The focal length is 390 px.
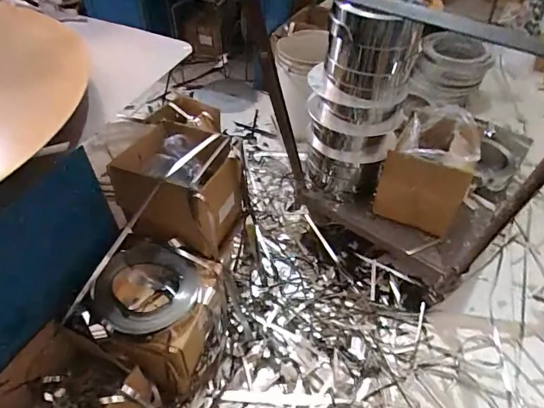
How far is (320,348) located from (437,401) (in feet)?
1.132

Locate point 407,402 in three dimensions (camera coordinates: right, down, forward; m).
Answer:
(0.372, 0.546, 1.063)

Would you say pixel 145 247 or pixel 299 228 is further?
pixel 299 228

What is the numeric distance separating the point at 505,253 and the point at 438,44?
1086 millimetres

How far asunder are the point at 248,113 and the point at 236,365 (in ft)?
3.995

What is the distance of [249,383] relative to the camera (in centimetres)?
106.9

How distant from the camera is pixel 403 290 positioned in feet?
4.300

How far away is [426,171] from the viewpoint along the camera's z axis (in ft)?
3.761

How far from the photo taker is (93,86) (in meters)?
1.027

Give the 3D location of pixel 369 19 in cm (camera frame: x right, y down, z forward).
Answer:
(24.5, -46.3, 97.1)

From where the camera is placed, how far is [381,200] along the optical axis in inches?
52.07

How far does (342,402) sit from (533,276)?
835mm

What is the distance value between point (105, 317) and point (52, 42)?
646 mm

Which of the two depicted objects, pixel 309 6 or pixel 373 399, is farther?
pixel 309 6

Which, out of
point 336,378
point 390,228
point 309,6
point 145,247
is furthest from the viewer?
point 309,6

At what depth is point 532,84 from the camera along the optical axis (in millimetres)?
2283

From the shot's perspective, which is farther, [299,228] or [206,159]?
[299,228]

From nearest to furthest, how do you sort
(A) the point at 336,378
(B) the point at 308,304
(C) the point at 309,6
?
1. (A) the point at 336,378
2. (B) the point at 308,304
3. (C) the point at 309,6

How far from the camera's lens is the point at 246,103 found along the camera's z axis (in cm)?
200.1

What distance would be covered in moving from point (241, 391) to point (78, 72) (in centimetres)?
93.3

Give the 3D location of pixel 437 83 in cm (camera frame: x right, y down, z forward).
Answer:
(87.9, -64.1, 205.1)

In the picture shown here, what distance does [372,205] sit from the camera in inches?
53.11

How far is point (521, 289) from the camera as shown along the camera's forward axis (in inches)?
51.80
